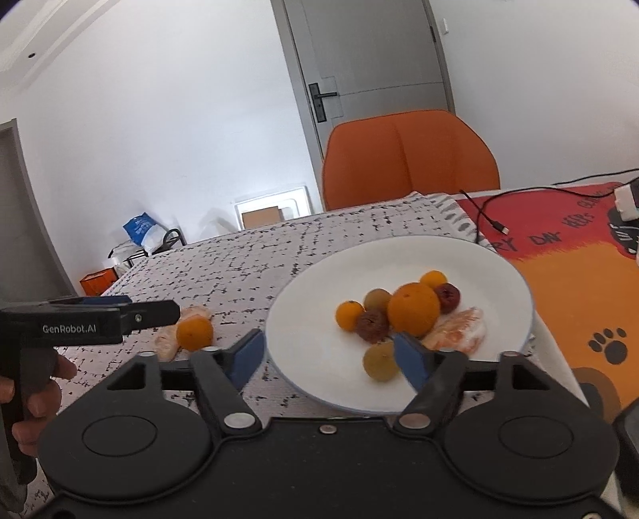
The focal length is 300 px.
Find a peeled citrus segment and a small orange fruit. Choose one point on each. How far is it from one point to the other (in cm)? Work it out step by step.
Peeled citrus segment: at (459, 331), depth ≈ 18.6 cm
Small orange fruit: at (349, 315), depth ≈ 24.0 cm
Gap in the image plane ≈ 7.2 cm
Depth gap = 24.0 - 18.6 = 5.4 cm
Total distance = √(gap in the image plane² + depth gap²) = √(7.2² + 5.4²) = 9.0 cm
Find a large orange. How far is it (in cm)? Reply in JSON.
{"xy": [413, 308], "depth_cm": 20.8}
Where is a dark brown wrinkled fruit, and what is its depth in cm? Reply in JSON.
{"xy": [372, 325], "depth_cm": 21.9}
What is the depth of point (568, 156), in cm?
63.7
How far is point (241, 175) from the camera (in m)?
1.730
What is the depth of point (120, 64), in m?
1.330
